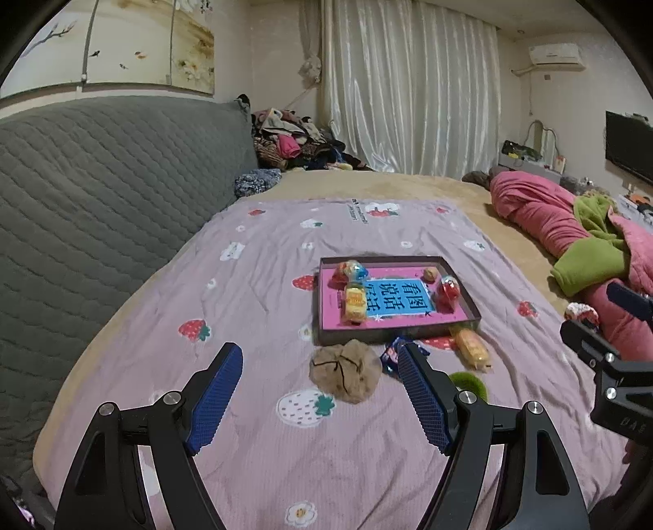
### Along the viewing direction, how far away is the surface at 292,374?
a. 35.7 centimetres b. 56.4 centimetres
a

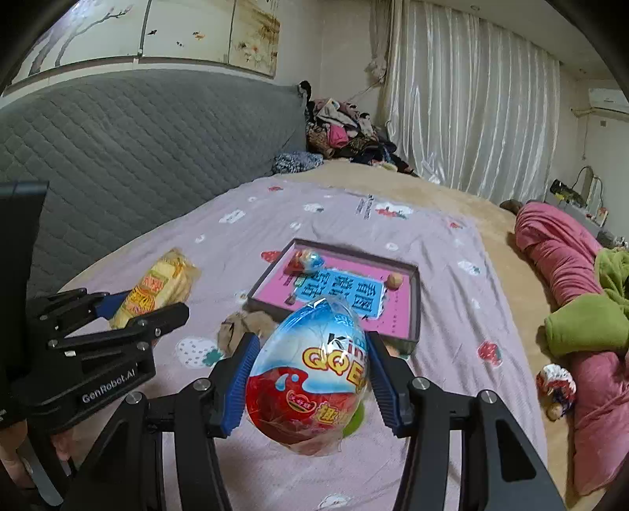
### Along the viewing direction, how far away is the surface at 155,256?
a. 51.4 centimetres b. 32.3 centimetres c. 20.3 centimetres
a

